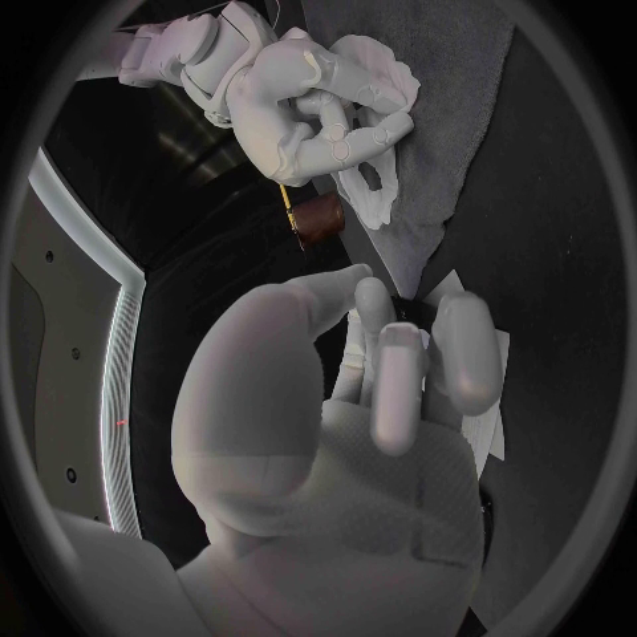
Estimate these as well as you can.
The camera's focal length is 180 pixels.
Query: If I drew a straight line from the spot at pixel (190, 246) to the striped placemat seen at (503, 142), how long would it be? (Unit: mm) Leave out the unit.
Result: not in the image
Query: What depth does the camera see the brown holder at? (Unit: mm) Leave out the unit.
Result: 369
